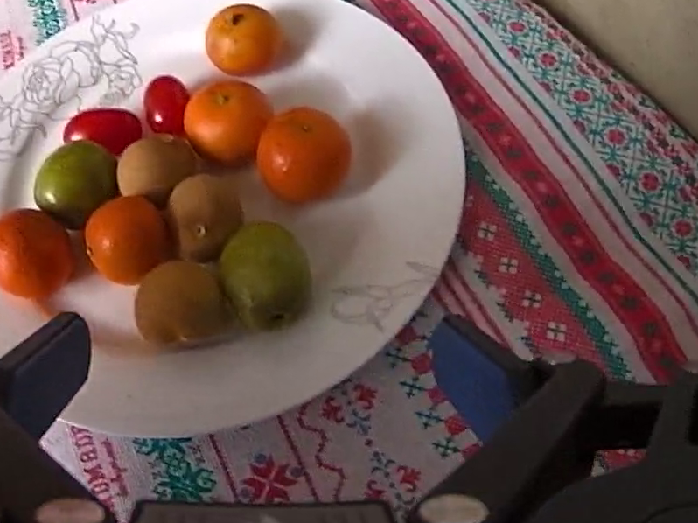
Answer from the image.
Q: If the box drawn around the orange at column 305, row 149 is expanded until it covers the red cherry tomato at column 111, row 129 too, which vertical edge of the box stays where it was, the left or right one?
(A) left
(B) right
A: (B)
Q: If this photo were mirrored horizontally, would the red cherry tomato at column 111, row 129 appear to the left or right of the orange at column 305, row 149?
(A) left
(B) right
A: (B)
